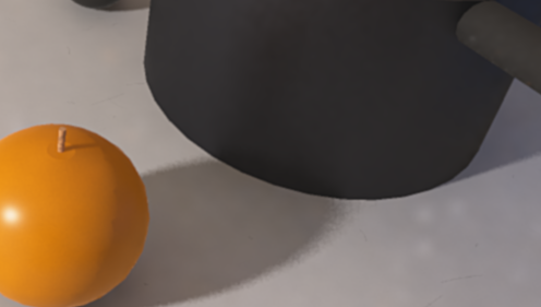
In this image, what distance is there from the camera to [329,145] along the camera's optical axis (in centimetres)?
44.0

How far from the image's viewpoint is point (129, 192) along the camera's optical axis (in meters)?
0.352

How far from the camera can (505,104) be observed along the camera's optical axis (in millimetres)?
558

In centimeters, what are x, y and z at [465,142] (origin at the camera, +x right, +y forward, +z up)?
(9.6, 47.2, 0.5)

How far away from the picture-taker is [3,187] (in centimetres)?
33.5

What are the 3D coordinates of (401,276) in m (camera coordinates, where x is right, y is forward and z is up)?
(0.059, 0.430, -0.056)

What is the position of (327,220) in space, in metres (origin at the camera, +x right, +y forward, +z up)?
(0.027, 0.449, -0.031)

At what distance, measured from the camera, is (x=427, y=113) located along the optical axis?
1.429ft

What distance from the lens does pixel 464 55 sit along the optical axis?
41.8 centimetres

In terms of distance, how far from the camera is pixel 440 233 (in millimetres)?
458

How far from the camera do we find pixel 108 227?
341mm

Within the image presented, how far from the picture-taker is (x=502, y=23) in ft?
1.263
